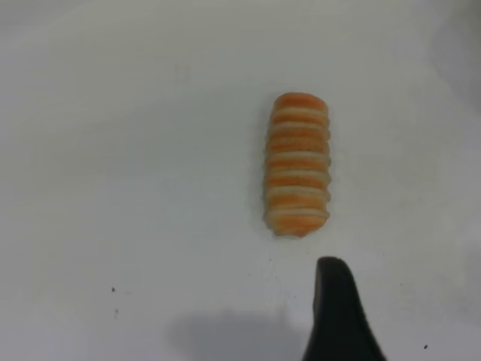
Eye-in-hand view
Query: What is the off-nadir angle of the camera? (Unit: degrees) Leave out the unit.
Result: 18
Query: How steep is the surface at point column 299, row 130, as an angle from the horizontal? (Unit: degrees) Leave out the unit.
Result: 2
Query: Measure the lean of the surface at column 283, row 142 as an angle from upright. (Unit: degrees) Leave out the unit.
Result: 61
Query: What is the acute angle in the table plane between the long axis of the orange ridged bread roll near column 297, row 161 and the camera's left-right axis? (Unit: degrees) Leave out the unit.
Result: 86
